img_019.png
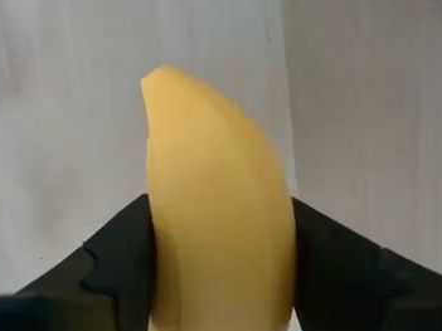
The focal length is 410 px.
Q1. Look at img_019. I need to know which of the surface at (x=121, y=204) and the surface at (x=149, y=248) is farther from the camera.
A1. The surface at (x=121, y=204)

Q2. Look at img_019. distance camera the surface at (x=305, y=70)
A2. Around 15.6 centimeters

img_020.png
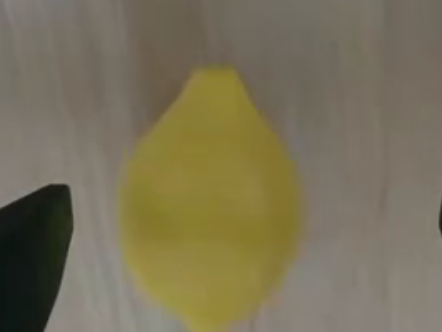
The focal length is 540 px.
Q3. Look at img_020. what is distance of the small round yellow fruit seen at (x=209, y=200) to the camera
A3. Around 11.7 centimeters

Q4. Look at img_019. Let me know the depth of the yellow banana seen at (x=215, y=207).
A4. Around 8.8 centimeters

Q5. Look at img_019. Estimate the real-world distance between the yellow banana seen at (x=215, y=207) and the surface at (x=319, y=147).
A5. Around 8.8 centimeters

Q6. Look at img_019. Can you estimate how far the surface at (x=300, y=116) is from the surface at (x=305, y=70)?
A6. Around 1.8 centimeters

